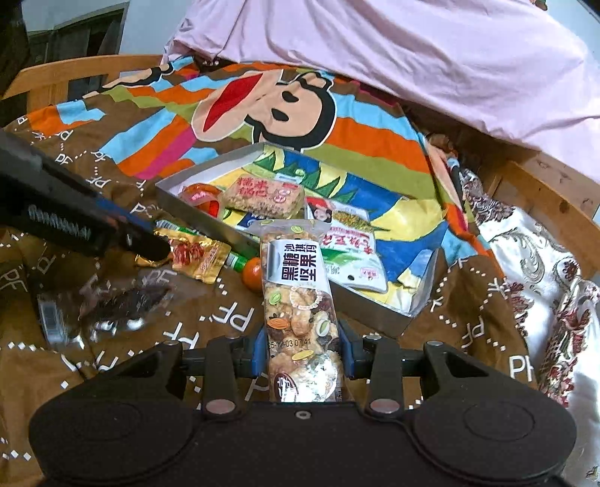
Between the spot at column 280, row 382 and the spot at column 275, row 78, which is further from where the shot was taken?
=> The spot at column 275, row 78.
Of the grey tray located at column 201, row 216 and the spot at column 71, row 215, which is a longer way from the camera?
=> The grey tray located at column 201, row 216.
